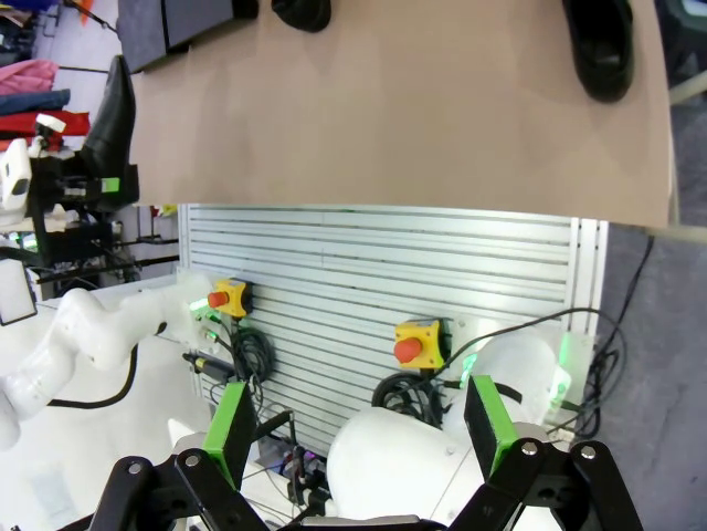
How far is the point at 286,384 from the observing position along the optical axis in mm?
948

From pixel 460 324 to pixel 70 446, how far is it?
6.448ft

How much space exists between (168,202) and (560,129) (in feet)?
2.705

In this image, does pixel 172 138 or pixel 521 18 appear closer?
pixel 521 18

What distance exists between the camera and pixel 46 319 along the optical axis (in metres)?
0.920

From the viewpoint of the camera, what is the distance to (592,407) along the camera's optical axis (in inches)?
21.92

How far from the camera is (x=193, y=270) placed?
42.45 inches

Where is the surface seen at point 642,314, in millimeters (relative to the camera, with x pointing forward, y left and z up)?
(1090, -967, -134)

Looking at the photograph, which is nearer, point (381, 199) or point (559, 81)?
point (559, 81)

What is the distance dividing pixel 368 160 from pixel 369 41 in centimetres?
18.8

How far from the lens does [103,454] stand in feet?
5.477

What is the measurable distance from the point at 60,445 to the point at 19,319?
1114mm

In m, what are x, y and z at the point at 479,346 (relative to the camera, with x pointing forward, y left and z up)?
(0.653, -0.217, -0.123)

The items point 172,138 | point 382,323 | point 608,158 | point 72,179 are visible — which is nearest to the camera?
point 608,158

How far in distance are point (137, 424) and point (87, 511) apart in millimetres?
636

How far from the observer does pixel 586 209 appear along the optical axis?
425mm

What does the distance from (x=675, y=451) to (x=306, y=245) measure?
4.932 feet

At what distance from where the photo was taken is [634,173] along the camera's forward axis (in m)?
0.382

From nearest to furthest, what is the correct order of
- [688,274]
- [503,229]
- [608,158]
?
[608,158]
[503,229]
[688,274]

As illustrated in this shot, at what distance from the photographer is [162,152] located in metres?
0.861

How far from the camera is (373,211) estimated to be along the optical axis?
743 mm

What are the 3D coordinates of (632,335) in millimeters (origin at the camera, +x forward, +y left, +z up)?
(1117, -948, -207)

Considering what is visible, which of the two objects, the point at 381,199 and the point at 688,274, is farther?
the point at 688,274
